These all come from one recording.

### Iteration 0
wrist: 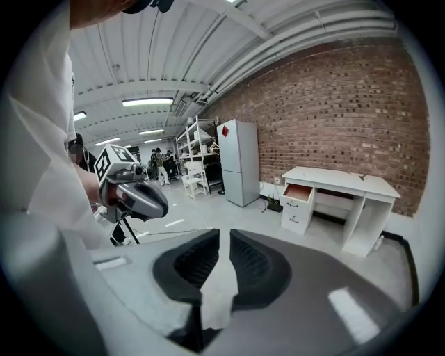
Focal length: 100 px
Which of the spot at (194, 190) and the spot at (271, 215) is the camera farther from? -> spot at (194, 190)
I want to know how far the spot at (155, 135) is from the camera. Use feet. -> 15.7
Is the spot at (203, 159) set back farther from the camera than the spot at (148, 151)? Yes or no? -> No

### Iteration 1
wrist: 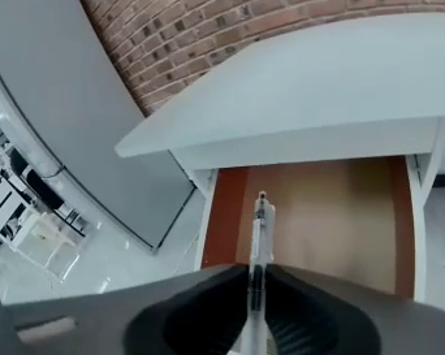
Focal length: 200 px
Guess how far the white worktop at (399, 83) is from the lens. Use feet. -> 0.4
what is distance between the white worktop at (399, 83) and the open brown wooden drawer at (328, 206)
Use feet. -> 0.8
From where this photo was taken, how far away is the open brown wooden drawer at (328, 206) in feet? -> 1.0
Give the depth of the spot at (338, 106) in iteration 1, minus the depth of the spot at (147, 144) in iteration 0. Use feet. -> -15.1
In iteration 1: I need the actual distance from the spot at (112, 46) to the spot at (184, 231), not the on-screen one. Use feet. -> 3.7
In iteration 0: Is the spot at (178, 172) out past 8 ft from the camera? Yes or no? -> Yes
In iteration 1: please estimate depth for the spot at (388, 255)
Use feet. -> 0.7
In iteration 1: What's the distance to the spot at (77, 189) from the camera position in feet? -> 2.7
